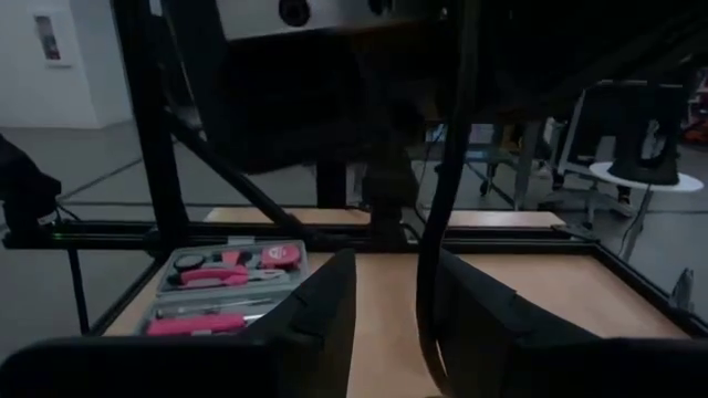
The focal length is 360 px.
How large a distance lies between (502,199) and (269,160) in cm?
320.5

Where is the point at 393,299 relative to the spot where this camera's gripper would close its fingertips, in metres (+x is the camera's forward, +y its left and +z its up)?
(0.393, -0.039, -0.120)

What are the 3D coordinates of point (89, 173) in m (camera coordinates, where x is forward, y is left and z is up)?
(3.280, 2.481, 0.252)

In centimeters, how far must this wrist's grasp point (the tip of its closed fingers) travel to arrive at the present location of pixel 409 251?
52.0

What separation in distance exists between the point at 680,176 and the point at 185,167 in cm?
371.6

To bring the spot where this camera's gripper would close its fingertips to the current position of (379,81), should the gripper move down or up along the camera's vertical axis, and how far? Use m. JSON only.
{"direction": "up", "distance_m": 0.047}

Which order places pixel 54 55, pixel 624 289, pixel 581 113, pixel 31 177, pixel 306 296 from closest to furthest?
1. pixel 306 296
2. pixel 624 289
3. pixel 31 177
4. pixel 581 113
5. pixel 54 55

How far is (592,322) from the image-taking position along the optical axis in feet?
1.536

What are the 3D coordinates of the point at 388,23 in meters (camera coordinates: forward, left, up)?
(0.080, -0.007, 0.040)

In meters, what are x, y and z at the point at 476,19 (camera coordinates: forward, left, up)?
(0.074, -0.025, 0.038)

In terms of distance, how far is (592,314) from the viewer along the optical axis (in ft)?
1.582

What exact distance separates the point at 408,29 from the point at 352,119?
0.025 meters

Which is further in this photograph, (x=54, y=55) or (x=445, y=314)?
(x=54, y=55)

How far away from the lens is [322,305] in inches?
2.69

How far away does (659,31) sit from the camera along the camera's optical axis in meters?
0.063

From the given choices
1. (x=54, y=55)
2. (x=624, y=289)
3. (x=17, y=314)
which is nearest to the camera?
(x=624, y=289)

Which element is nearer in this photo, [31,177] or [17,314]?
[31,177]

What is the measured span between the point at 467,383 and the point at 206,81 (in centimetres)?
8.1

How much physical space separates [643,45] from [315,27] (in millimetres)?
62

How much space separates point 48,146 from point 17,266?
289.9cm

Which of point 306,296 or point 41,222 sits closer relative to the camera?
point 306,296

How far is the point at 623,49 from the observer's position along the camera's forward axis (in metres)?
0.066

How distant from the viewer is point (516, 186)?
8.990ft

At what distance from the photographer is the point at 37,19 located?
13.496 ft

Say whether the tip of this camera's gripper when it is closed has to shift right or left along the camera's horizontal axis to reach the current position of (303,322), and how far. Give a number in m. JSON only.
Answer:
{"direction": "left", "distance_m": 0.020}

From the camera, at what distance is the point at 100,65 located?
4.550 m

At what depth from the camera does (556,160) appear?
2.684 metres
